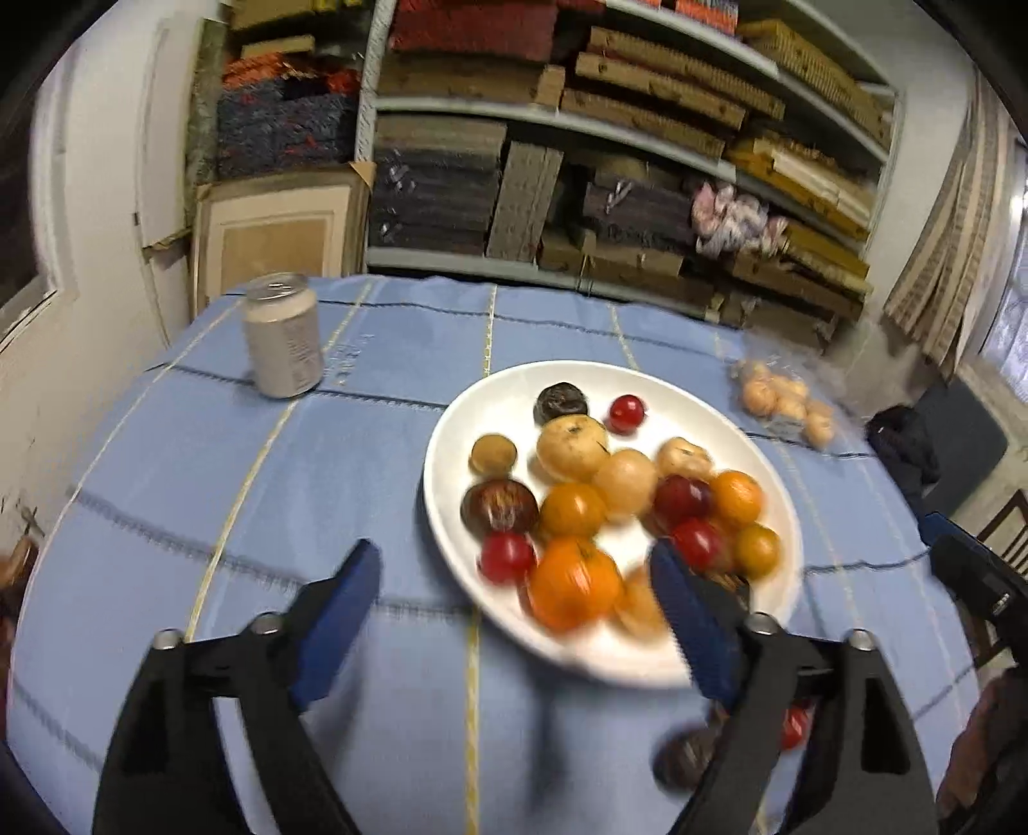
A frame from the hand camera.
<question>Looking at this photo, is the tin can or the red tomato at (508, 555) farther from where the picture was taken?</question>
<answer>My answer is the tin can.</answer>
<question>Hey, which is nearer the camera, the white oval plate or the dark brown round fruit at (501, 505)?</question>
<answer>The dark brown round fruit is closer to the camera.</answer>
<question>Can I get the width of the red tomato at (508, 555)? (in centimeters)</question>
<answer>Maybe 2.7 cm.</answer>
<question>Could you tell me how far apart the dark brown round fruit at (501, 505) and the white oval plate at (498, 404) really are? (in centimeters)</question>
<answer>Around 9.8 cm, point to point.</answer>
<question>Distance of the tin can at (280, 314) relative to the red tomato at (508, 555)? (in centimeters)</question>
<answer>I get 22.8 cm.</answer>
